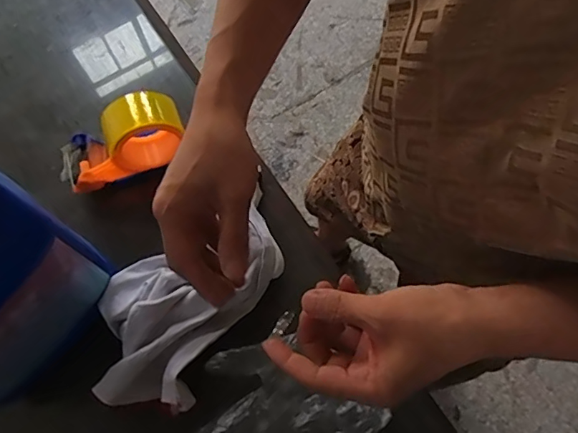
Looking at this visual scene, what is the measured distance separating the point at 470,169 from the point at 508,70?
0.07 meters

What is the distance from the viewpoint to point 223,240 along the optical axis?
0.34 m

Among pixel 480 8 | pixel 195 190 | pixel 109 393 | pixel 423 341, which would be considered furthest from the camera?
pixel 109 393

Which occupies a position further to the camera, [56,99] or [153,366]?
[56,99]

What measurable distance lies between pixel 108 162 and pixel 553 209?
475 millimetres

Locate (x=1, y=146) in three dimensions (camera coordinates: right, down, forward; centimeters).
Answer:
(-38.1, -9.3, 63.0)

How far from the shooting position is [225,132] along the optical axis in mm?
333

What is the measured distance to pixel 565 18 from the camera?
0.22 metres

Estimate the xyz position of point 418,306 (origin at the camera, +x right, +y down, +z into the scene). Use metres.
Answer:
(0.079, 0.055, 0.296)

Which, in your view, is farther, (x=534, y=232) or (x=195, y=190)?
(x=195, y=190)

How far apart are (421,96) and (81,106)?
522 mm

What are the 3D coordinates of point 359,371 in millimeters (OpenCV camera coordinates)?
(46, 101, 315)

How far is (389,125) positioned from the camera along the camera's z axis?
36.1 centimetres

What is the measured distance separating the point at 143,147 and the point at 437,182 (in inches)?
15.58

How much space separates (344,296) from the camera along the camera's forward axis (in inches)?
12.67

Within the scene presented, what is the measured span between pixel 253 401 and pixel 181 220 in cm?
26.8

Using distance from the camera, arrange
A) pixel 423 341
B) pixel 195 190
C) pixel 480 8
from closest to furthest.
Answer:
pixel 480 8 < pixel 423 341 < pixel 195 190

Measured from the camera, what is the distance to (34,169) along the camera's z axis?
61.7 cm

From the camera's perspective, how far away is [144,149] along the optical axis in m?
0.60

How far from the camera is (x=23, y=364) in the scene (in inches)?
17.89

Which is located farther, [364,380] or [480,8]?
[364,380]

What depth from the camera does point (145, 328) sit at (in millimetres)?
492

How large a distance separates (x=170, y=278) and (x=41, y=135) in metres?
0.31
